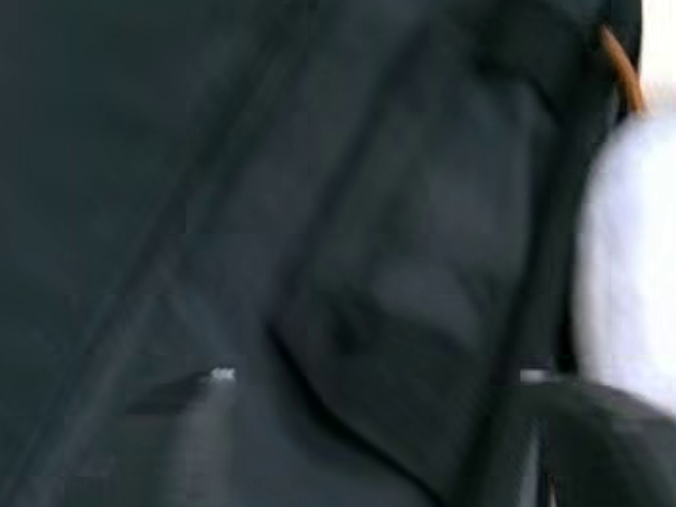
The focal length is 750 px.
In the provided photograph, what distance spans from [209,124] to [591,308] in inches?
4.49

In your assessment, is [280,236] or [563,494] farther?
[280,236]

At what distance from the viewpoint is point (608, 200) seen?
20.4cm

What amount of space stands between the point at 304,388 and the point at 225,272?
36mm

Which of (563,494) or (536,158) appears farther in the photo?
(536,158)

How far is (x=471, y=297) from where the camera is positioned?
19.3cm

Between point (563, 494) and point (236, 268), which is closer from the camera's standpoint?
point (563, 494)

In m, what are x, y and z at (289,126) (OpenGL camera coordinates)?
(-0.014, 0.036, -0.217)

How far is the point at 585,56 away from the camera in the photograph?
24.7cm

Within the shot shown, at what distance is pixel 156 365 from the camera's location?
171 mm

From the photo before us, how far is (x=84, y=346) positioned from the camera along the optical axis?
0.553 feet

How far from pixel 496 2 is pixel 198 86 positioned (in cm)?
10.2

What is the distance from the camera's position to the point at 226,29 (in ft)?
0.781

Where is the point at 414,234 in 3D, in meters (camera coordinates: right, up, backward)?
(0.020, 0.005, -0.201)

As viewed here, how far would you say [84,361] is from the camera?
0.166 metres

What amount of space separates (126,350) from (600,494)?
12.2 cm

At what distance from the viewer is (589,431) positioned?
0.079 meters

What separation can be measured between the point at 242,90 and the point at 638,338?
0.129 metres

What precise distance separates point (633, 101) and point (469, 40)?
5.3 cm

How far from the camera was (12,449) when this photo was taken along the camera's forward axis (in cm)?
15.2

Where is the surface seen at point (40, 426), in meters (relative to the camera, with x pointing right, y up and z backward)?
(-0.064, -0.037, -0.156)
